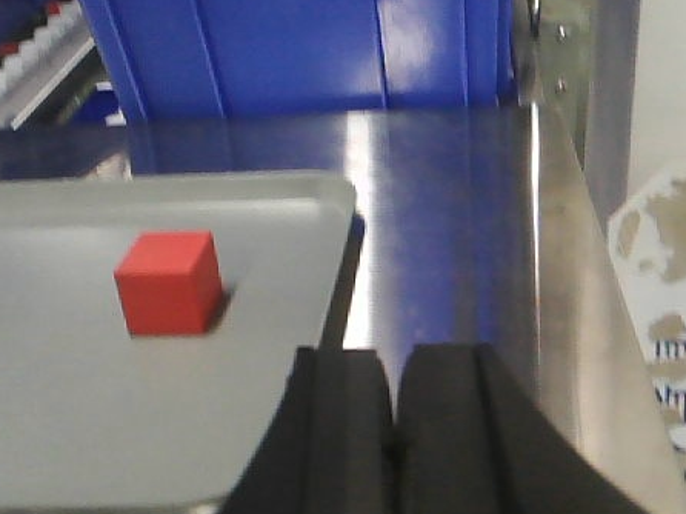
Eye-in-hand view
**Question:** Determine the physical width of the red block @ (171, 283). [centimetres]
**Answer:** 4.8

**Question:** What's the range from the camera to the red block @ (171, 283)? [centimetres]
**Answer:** 33.9

